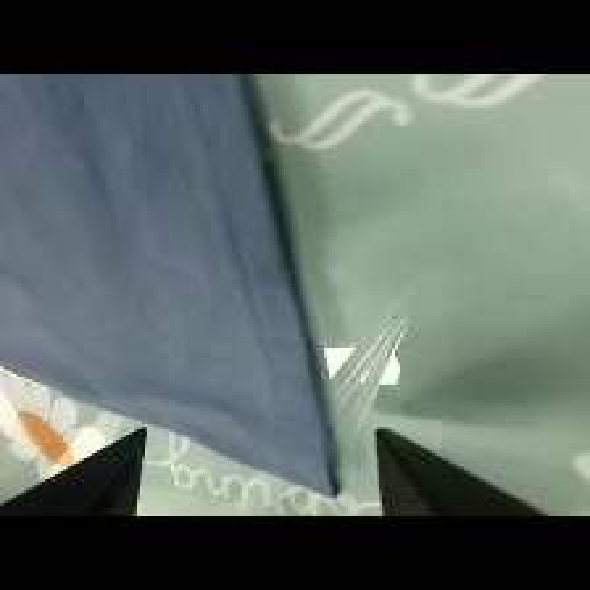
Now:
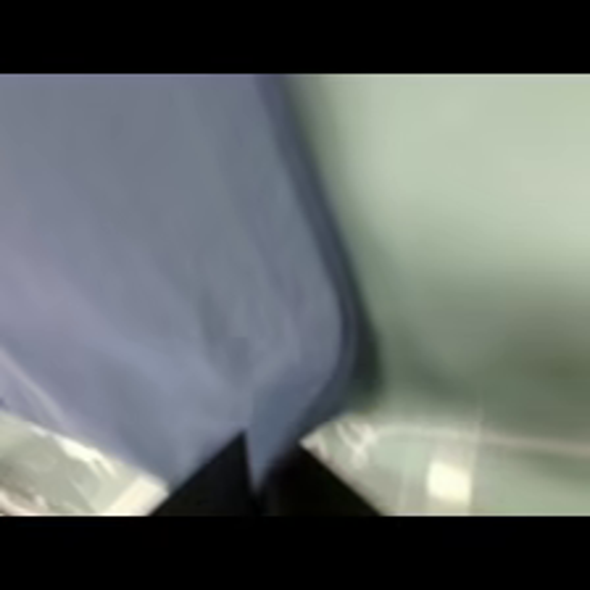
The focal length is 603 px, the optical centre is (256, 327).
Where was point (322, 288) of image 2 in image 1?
[305, 385]
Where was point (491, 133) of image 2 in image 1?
[422, 302]
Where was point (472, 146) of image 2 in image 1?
[411, 307]
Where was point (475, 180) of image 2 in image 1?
[414, 327]
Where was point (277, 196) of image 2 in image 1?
[272, 321]
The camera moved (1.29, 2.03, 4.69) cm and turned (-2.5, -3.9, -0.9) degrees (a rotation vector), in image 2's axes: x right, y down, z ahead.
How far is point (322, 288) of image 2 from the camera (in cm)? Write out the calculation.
In image 1: (305, 385)
Lens distortion: small
Without the rotation = (305, 385) rotated by (2.5, 3.9, 0.9) degrees = (346, 360)
Parallax in y = 360 − 288 = 72 px
Pixels from centre = 360 − 327 = 33 px
Depth = (focal length × move down − pixels from centre × move ahead) ÷ parallax = (603 × 2.03 − 33 × 4.69) ÷ 72 = (1224.09 − 154.77) ÷ 72 = 1069.32 ÷ 72 = 14.9 cm
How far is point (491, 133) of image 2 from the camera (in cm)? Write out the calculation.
In image 1: (422, 302)
Lens distortion: small
Without the rotation = (422, 302) rotated by (2.5, 3.9, 0.9) degrees = (468, 278)
Parallax in y = 278 − 133 = 145 px
Pixels from centre = 278 − 327 = -49 px
Depth = (focal length × move down − pixels from centre × move ahead) ÷ parallax = (603 × 2.03 − (-49) × 4.69) ÷ 145 = (1224.09 − (-229.81)) ÷ 145 = 1453.9 ÷ 145 = 10.0 cm
